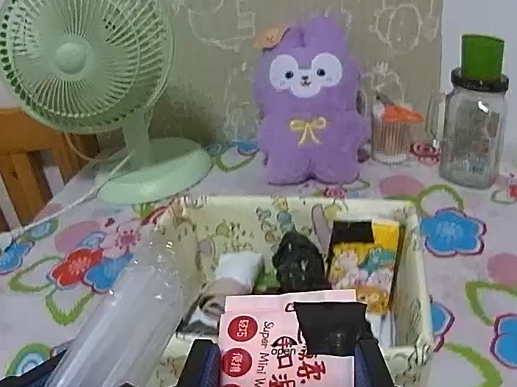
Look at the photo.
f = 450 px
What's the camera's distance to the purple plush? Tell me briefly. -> Somewhere near 21.0 inches.
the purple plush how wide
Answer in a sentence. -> That'd be about 4.8 inches.
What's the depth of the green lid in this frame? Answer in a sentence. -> It's roughly 17.7 inches from the lens.
